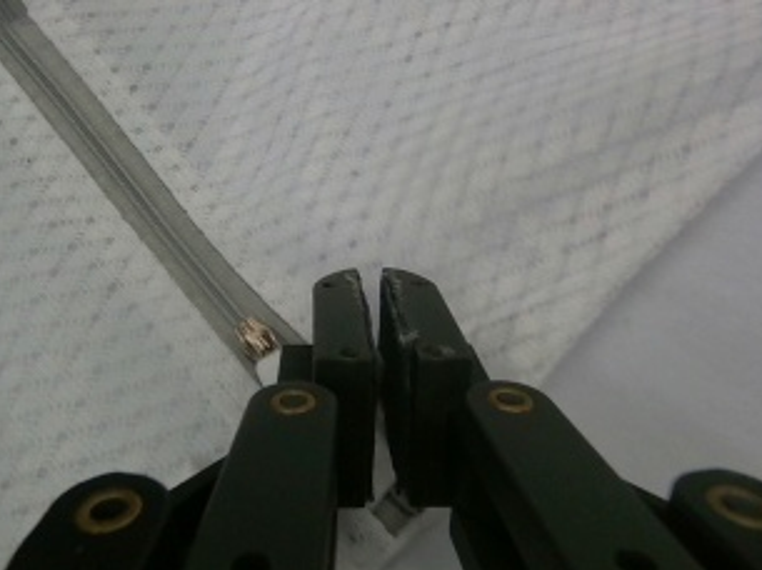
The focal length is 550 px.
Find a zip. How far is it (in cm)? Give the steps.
Position in the image: (121, 176)
Endpoints: (107, 197), (148, 164)
Span in pixels = sqrt((148 - 107)^2 + (197 - 164)^2) = 53 px
Actual span: about 1.3 cm
Depth = focal length * actual span / span in pixels = 550 * 1.3 / 53 = 13.5 cm
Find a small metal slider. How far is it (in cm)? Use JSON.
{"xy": [256, 336], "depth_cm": 10.7}
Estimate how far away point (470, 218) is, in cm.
11.0
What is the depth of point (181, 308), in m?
0.115
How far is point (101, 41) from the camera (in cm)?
16.6
